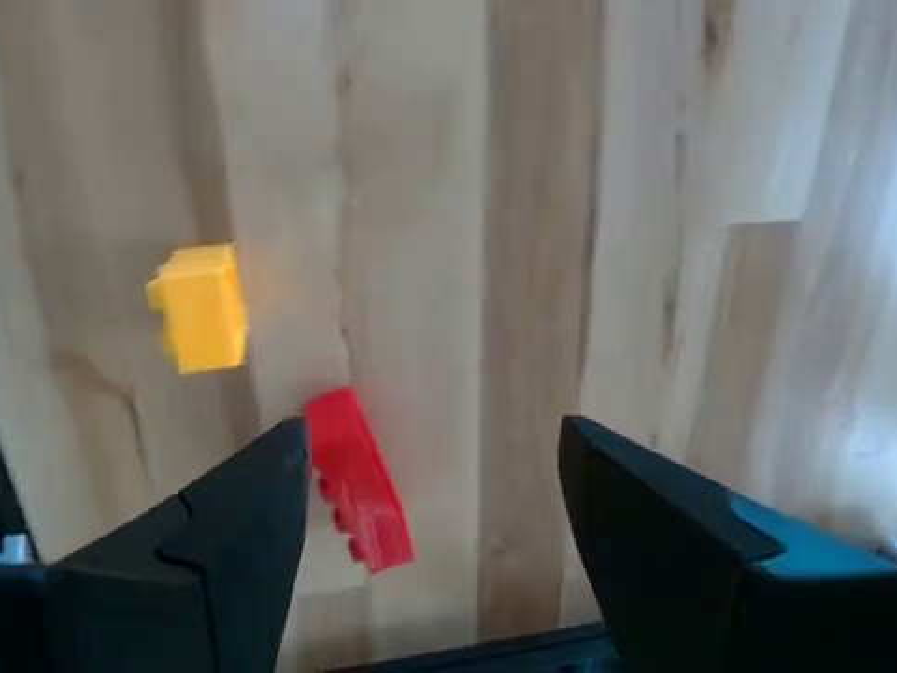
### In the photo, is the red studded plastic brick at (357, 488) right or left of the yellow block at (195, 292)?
right

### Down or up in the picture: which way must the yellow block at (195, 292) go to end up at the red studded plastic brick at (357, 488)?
down

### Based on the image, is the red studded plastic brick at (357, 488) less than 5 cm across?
yep

